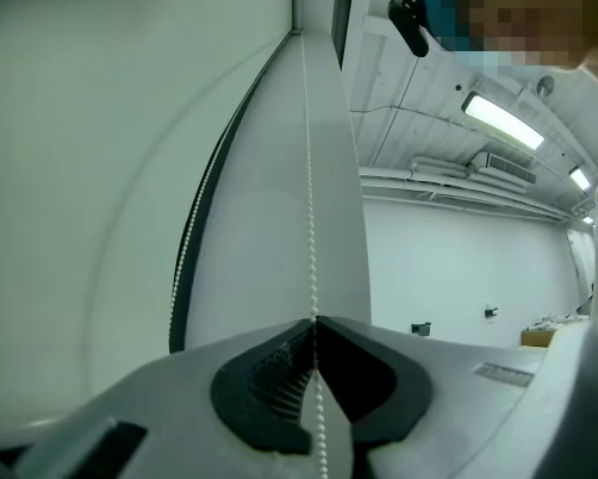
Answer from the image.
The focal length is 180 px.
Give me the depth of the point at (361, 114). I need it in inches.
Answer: I'd say 52.3 in.
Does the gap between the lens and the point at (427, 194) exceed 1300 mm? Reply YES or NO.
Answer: YES
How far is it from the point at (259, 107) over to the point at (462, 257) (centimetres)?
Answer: ~245.1 cm
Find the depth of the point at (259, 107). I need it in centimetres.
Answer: Looks like 33.7 cm.
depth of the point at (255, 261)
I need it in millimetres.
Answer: Roughly 223 mm from the viewpoint.
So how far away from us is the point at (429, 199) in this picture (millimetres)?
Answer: About 1837 mm from the camera.
